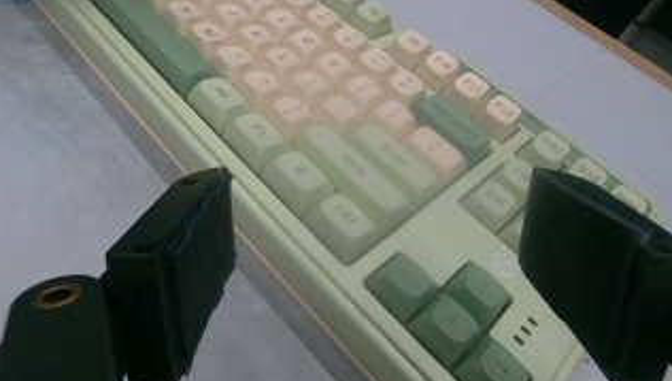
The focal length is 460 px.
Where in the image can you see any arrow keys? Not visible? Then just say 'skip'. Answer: 456,318
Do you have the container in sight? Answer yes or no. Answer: no
